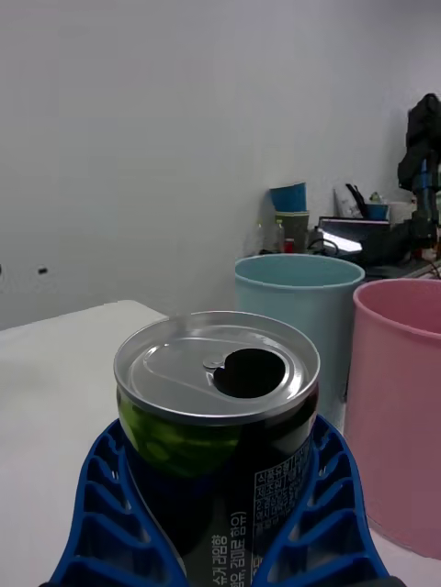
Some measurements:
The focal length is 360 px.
Quick one: pixel 402,31 nearer the lens than pixel 49,285? Answer in JSON. -> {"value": false}
the depth at pixel 376,411 in feet? Answer in JSON. -> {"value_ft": 1.1}
What distance is there between pixel 402,31 and pixel 161,155 in feet? Answer in JSON. -> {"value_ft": 7.5}
What's the distance from my viewpoint to pixel 196,195 in feet? Answer in JSON. -> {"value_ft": 5.6}
